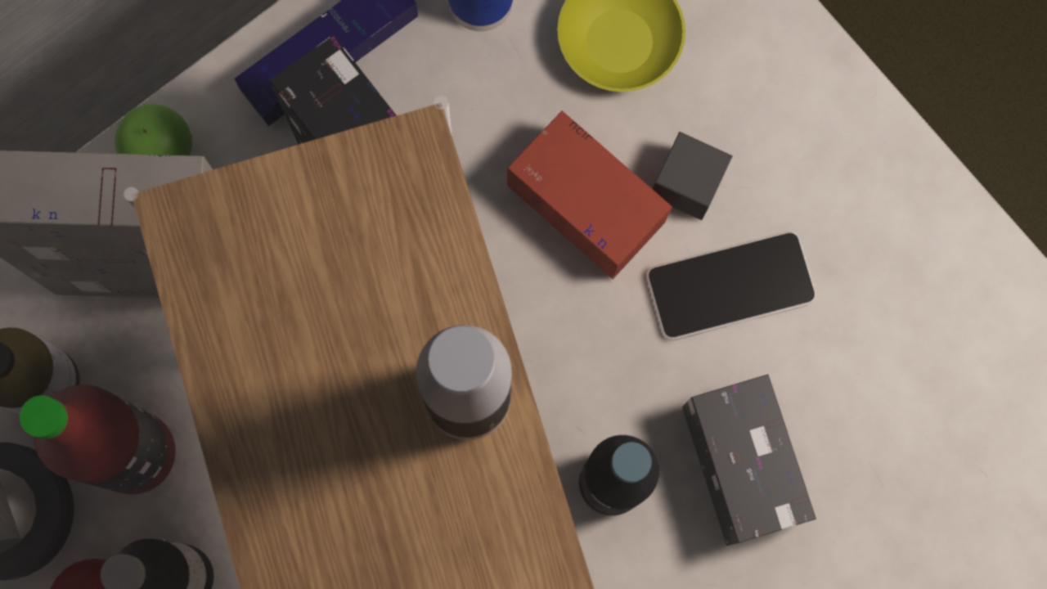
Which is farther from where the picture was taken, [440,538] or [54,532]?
[54,532]

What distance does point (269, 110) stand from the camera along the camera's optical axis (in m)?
1.486

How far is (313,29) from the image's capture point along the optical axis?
1.500m

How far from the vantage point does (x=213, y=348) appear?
887 millimetres

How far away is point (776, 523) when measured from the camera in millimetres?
1383

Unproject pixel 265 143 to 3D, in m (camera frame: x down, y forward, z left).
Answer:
(-0.142, 1.518, 0.243)

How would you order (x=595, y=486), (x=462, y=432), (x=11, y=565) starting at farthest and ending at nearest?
(x=11, y=565) → (x=595, y=486) → (x=462, y=432)

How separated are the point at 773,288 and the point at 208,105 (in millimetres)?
558

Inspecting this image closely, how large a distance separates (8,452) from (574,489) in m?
0.505

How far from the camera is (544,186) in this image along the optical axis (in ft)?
4.750

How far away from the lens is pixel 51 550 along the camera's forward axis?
4.646 ft

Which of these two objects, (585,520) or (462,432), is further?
(585,520)

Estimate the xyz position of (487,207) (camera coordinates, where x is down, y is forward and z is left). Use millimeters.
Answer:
(-82, 1510, 33)

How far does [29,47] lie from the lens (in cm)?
185.8

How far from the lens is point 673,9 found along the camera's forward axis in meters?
1.518

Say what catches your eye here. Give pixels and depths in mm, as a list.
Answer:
- box (341, 20): 1502 mm
- bottle (618, 475): 1235 mm

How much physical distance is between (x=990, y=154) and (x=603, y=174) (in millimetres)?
1104

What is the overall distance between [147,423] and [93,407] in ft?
0.379
